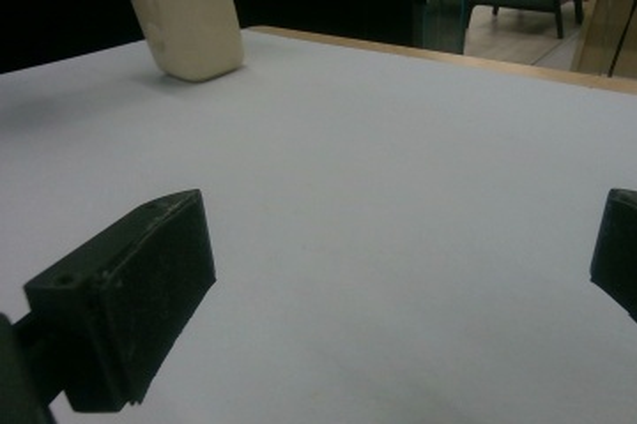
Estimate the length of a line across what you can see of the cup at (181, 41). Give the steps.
True size ≈ 9.5 cm
Edge pixels: (147, 41), (241, 41)
Apparent size = 241 − 147 = 94 px
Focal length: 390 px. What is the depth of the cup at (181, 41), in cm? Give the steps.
Distance from the camera = focal length × true size ÷ apparent size = 390 × 9.5 ÷ 94 = 39.4 cm
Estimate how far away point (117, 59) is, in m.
0.506
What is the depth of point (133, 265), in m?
0.063
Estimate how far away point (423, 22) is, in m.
1.622
